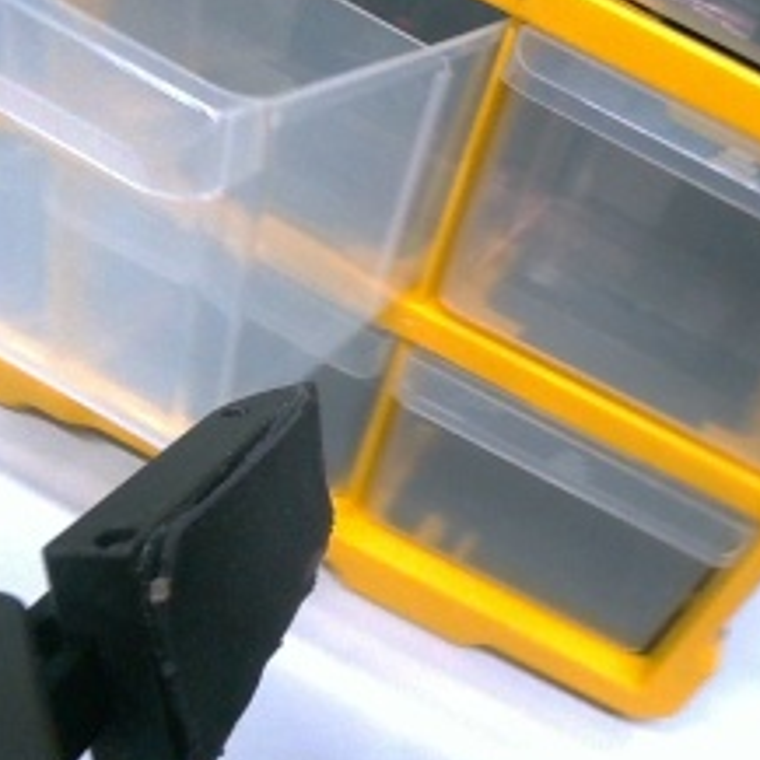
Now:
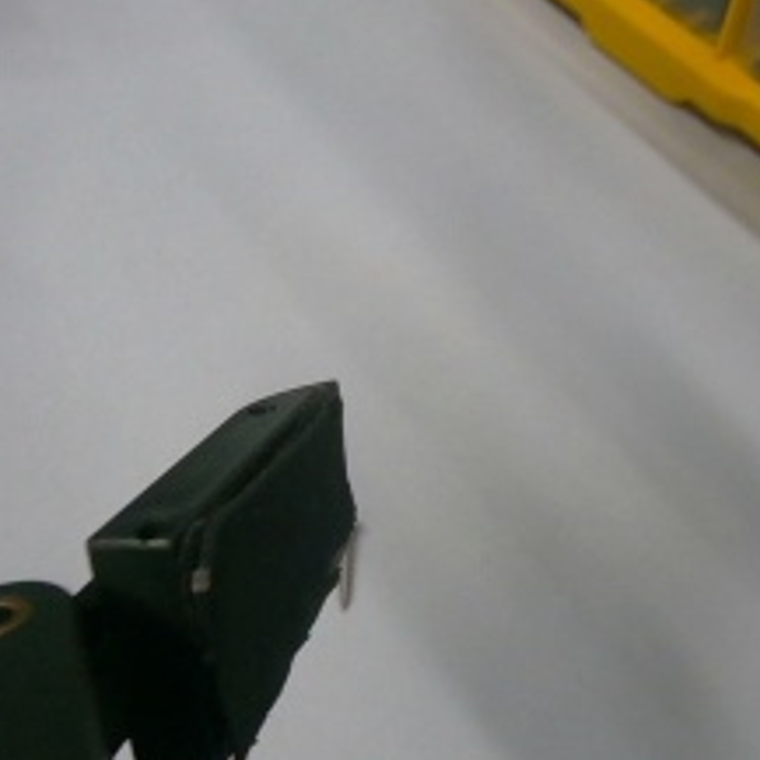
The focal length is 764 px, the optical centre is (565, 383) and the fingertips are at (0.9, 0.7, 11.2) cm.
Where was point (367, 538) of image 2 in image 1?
out of view
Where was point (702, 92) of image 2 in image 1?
[45, 397]
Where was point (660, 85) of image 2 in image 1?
out of view
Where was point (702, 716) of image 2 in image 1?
out of view
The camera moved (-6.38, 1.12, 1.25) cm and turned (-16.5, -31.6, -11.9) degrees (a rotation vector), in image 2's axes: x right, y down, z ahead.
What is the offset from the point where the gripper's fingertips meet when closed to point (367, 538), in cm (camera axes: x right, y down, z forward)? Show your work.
Same point in image 1: out of view, so can't triangulate
Depth by eye ≈ 22.5 cm
Right of the camera = (x − centre x) × depth / focal length = (367 − 565) × 22.5 / 764 = -5.8 cm
Down from the camera = (y − centre y) × depth / focal length = (538 − 383) × 22.5 / 764 = 4.6 cm
Offset = (right, down, depth) − fingertips = (-5.8, 4.6, 22.5) − (0.9, 0.7, 11.2) = (-6.7, 3.9, 11.3) cm
Between the fingers? no
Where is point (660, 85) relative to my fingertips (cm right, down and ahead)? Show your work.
Same point in image 1: out of view, so can't triangulate
Depth by eye ≈ 31.7 cm
Right of the camera = (x − centre x) × depth / focal length = (660 − 565) × 31.7 / 764 = 3.9 cm
Down from the camera = (y − centre y) × depth / focal length = (85 − 383) × 31.7 / 764 = -12.4 cm
Offset = (right, down, depth) − fingertips = (3.9, -12.4, 31.7) − (0.9, 0.7, 11.2) = (3.0, -13.1, 20.5) cm
Between the fingers? no
